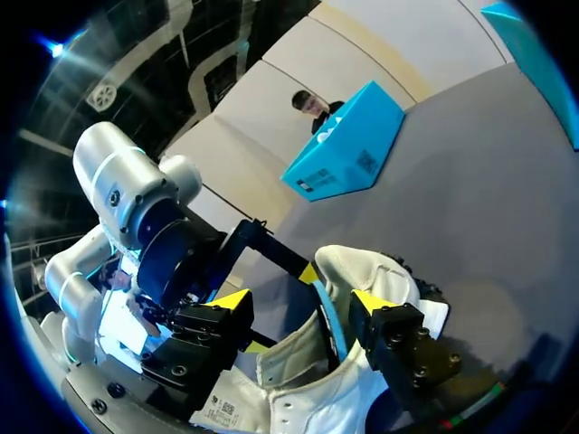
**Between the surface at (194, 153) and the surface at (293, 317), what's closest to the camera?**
the surface at (293, 317)

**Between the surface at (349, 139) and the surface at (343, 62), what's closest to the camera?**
the surface at (349, 139)

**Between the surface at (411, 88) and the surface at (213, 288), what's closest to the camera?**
the surface at (213, 288)

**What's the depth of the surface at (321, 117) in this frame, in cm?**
144cm

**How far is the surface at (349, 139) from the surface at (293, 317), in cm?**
38cm

